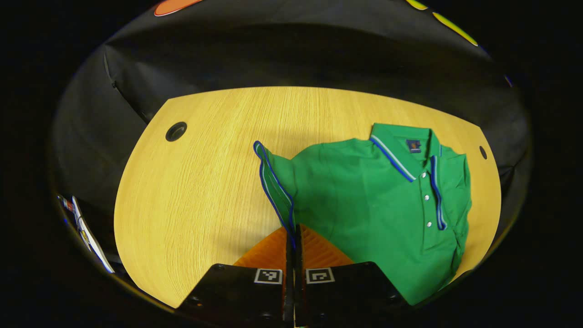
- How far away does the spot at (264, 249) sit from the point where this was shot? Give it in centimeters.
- Somewhere near 9.2 centimeters.
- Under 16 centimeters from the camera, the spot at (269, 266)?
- Yep
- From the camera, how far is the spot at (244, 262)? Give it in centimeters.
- About 7.6 centimeters from the camera.
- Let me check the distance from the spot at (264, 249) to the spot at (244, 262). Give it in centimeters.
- My estimate is 2.0 centimeters.
